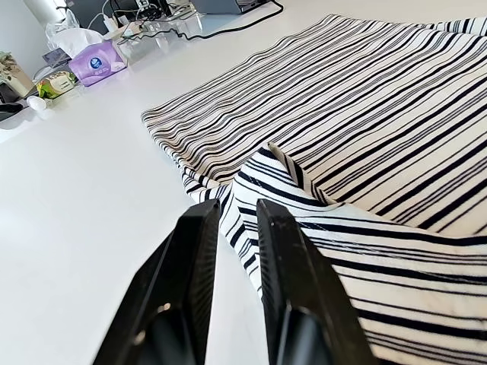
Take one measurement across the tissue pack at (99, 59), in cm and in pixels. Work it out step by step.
True size ≈ 11.2 cm
Endpoints: (75, 73), (116, 51)
Size in the image = √((116 − 75)² + (73 − 51)²) = 47 px
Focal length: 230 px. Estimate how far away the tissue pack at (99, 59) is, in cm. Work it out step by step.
Distance = focal length × true size / size in the image = 230 × 11.2 / 47 = 54.8 cm
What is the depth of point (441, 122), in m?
0.165
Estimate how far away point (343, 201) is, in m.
0.146
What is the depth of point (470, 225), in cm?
11.3
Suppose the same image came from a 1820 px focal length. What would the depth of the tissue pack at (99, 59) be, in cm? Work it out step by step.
Distance = focal length × true size / size in the image = 1820 × 11.2 / 47 = 433.7 cm
